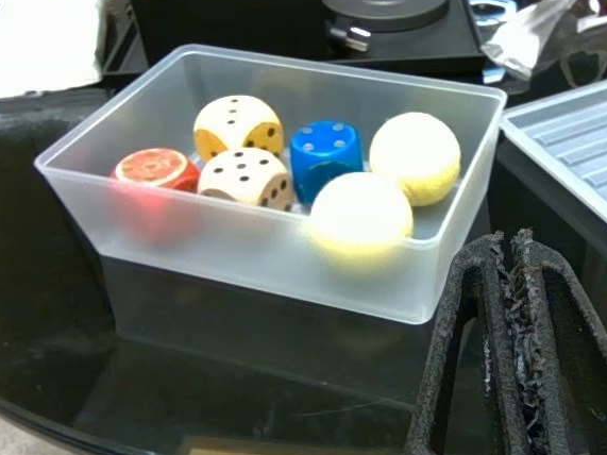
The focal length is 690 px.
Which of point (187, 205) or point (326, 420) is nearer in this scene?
point (326, 420)

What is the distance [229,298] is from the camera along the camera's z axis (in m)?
0.454

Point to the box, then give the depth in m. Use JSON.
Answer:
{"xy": [268, 268], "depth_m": 0.435}

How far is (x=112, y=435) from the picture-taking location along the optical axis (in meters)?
0.385

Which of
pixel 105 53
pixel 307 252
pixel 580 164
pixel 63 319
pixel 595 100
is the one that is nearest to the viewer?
pixel 307 252

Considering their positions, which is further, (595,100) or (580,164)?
(595,100)

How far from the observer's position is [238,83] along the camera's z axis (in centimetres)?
55.1

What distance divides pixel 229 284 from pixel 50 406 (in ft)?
0.403

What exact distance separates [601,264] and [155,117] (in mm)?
327

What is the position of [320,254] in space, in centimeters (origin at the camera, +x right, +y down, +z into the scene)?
(1.0, 1.5, 40.2)

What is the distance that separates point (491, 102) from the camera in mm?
466

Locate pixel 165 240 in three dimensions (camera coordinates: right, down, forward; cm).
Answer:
(-8.3, 0.9, 45.7)

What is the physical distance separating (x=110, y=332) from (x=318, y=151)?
0.170 meters

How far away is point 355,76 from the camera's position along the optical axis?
50.6 centimetres

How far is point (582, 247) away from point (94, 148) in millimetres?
325

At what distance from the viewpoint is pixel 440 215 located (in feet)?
1.531

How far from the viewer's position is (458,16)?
73.5 cm

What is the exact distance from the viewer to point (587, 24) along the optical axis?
690 millimetres
